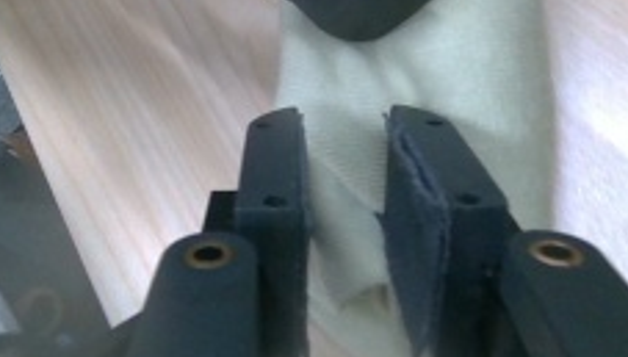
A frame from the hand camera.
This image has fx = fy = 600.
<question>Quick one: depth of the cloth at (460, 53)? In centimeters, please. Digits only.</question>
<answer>9.4</answer>
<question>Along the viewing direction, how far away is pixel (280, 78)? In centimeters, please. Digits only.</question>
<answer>11.5</answer>
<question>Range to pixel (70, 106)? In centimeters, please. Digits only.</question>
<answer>17.6</answer>
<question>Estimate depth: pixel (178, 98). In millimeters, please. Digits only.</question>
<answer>160</answer>
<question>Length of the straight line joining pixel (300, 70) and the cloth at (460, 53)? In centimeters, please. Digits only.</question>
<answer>3.0</answer>
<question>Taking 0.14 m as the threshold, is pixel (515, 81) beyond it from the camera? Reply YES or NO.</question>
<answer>NO</answer>
